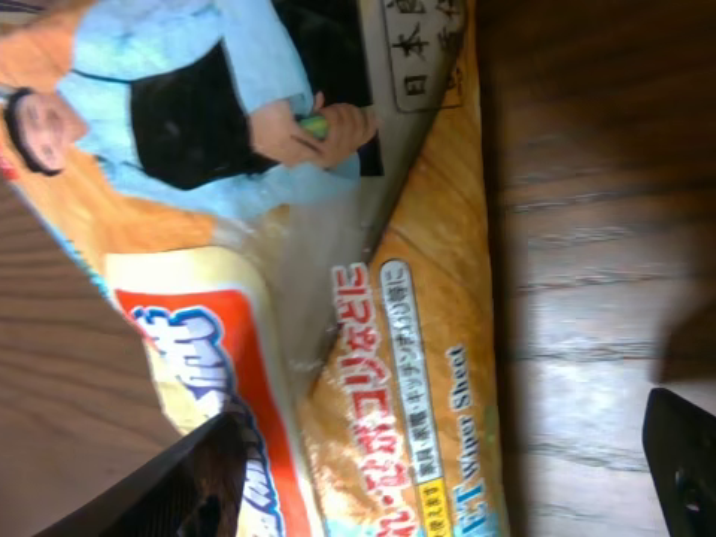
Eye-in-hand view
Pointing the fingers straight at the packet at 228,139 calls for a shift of 0.032 m left and 0.057 m up.
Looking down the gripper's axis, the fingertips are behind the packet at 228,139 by 0.008 m.
